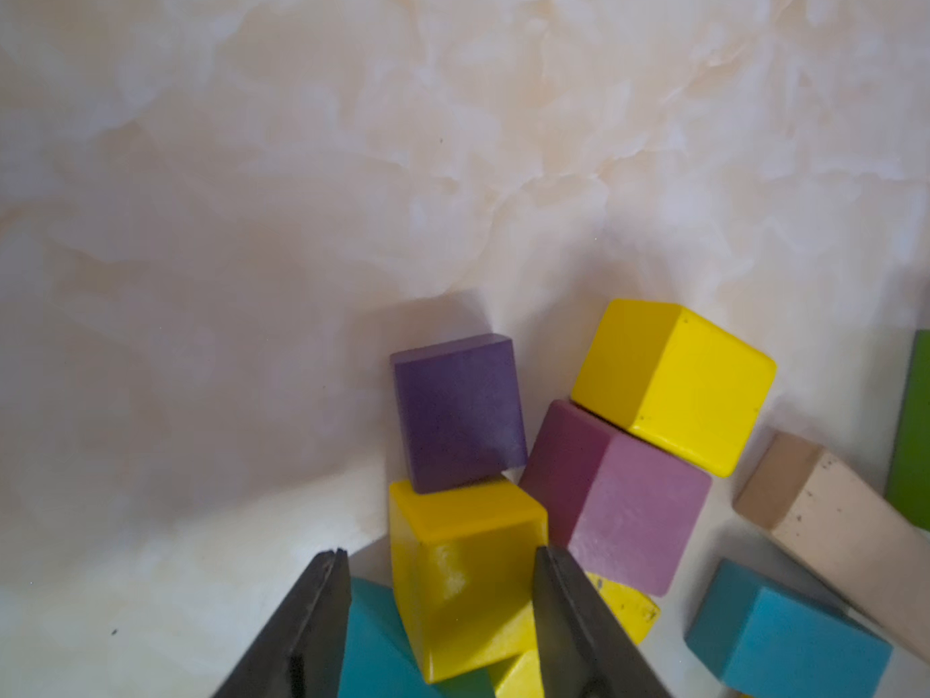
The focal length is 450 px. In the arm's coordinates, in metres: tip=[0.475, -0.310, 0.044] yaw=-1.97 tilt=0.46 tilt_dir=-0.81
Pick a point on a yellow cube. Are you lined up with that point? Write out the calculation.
Yellow cube: pixel (465, 587)
Spot straight below the gripper: (436, 578)
Offset right in the image ≈ 0.005 m
Offset up in the image ≈ 0.000 m
Image right, in the arm's axes = (cos(yaw), sin(yaw)) = (cos(-1.97), sin(-1.97)) = (-0.389, -0.921)
Image up, in the arm's axes = (-sin(yaw), cos(yaw)) = (0.921, -0.389)
Move = offset right × image right + offset up × image up = 0.005 × (-0.389, -0.921) + 0.000 × (0.921, -0.389) = (-0.002, -0.005) m
Goal = tip + move = (0.475, -0.310) + (-0.002, -0.005) = (0.473, -0.315) m
Length of the move = √((-0.002)² + (-0.005)²) = 0.005 m
Lined up (within 0.02 m)? 0.005 < 0.02, so yes
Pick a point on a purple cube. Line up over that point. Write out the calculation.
Purple cube: pixel (455, 419)
Spot straight below the gripper: (436, 578)
Offset right in the image ≈ 0.008 m
Offset up in the image ≈ 0.028 m
Image right, in the arm's axes = (cos(yaw), sin(yaw)) = (cos(-1.97), sin(-1.97)) = (-0.389, -0.921)
Image up, in the arm's axes = (-sin(yaw), cos(yaw)) = (0.921, -0.389)
Move = offset right × image right + offset up × image up = 0.008 × (-0.389, -0.921) + 0.028 × (0.921, -0.389) = (0.023, -0.018) m
Goal = tip + move = (0.475, -0.310) + (0.023, -0.018) = (0.498, -0.328) m
Length of the move = √(0.023² + (-0.018)²) = 0.029 m
Lined up already (within 0.02 m)? 0.029 ≥ 0.02, so no
